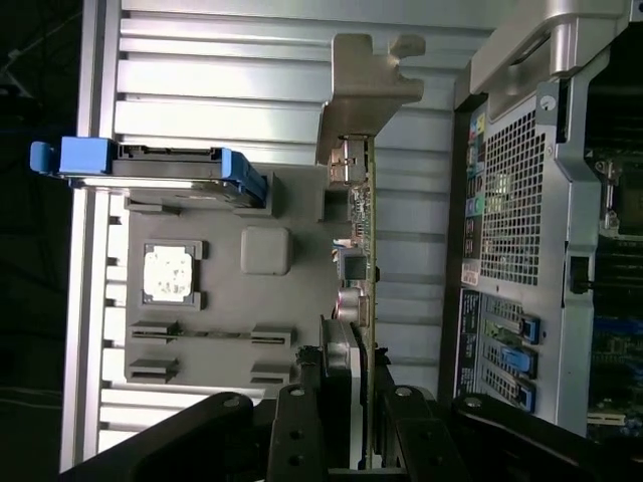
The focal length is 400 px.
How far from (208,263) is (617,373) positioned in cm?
39.0

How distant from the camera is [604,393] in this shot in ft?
1.169

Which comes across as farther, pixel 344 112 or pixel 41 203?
pixel 41 203

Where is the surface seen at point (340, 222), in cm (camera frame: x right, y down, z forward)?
(1.8, -2.2, 36.9)

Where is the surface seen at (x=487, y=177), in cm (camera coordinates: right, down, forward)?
(13.5, -5.5, 31.7)

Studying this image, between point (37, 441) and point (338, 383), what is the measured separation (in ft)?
5.118

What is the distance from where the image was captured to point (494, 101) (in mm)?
318

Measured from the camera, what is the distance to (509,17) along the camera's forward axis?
0.256 metres

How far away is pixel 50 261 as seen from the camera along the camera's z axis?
122.6cm

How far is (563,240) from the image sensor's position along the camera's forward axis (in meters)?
0.211

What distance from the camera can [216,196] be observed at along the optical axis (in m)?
0.261

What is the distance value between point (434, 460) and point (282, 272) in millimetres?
166

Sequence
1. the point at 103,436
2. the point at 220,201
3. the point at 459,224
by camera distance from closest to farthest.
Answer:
the point at 220,201 → the point at 459,224 → the point at 103,436

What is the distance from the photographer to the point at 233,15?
14.90 inches

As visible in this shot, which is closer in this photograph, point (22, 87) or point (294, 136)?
point (294, 136)

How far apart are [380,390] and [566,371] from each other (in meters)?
0.146

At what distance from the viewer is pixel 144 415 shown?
1.262 ft
